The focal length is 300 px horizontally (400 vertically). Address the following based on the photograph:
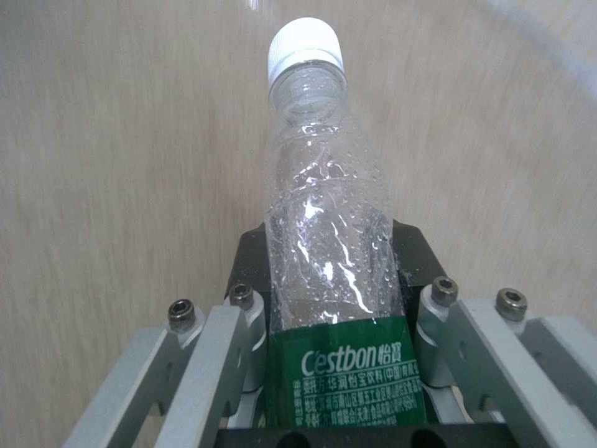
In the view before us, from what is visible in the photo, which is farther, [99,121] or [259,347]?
[99,121]

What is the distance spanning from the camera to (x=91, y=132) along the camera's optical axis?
16.0 cm

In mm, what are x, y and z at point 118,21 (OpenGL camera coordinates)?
(-119, 101, -198)

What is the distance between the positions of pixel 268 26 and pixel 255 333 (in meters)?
0.223

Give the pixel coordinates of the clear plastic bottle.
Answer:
(329, 249)

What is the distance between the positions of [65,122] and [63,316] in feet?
0.258

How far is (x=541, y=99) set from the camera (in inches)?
14.22

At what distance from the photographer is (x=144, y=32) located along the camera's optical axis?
201 millimetres

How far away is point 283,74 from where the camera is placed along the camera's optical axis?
13.8 centimetres

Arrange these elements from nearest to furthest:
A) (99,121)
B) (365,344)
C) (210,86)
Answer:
(365,344) → (99,121) → (210,86)

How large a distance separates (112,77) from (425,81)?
263 mm

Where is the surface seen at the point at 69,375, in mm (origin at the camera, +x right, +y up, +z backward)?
(-91, -44, -119)

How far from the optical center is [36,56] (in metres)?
0.167

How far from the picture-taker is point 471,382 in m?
0.071

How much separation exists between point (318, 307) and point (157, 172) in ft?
0.389

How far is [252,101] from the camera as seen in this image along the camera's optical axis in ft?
0.681

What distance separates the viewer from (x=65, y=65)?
17.0 cm

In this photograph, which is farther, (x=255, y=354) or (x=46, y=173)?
(x=46, y=173)
